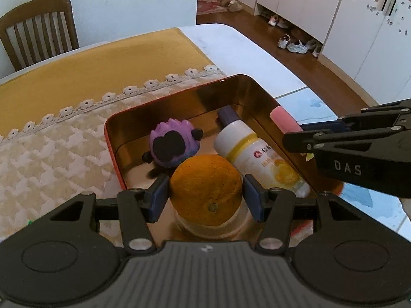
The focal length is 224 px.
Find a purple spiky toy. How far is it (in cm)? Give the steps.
Location: (173, 143)
Edge pixels: (148, 141), (200, 146)
Span in the image = √((200 - 148)² + (146 - 141)²) = 52 px
True span ≈ 5.1 cm
Depth = focal length · true span / span in the image = 224 · 5.1 / 52 = 22.0 cm
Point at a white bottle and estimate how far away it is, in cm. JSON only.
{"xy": [253, 149], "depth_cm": 21.1}
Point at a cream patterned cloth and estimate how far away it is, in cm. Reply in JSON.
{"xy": [45, 154], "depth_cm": 24.0}
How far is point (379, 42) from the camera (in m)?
1.217
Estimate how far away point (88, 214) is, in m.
0.072
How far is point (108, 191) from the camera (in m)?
0.223
